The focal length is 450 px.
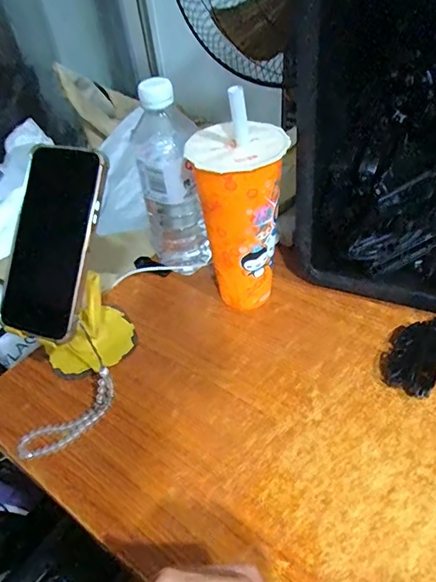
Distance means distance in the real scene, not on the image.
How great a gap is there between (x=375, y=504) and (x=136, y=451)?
7.65 inches

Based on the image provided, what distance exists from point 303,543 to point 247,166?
0.287 metres

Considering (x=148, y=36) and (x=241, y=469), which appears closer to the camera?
(x=241, y=469)

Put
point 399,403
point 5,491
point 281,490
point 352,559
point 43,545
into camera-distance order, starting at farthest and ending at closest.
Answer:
1. point 5,491
2. point 43,545
3. point 399,403
4. point 281,490
5. point 352,559

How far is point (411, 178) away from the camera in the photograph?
45.0 centimetres

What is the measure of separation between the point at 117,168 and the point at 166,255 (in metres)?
0.589

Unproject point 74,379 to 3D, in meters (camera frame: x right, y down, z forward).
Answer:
(-0.140, 0.087, 0.444)

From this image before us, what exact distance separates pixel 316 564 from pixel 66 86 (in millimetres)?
1124

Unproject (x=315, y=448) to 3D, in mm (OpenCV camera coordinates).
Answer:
(80, 129, 371)

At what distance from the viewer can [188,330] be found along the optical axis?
0.478 m

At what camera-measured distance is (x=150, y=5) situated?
132.0 centimetres

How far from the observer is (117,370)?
45.0cm

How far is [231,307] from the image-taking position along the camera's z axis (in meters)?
0.491

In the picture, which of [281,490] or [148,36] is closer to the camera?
[281,490]

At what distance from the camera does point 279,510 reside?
1.111ft

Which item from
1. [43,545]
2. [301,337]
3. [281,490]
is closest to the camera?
[281,490]

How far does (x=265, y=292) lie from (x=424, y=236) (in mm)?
168

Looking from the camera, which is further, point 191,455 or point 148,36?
point 148,36

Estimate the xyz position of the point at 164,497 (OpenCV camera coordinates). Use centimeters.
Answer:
(-4.2, 16.1, 35.3)

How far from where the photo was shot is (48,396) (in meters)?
0.432

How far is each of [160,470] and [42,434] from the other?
113mm

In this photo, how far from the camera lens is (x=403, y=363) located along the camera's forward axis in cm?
40.6

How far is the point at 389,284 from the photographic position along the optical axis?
47.0 cm
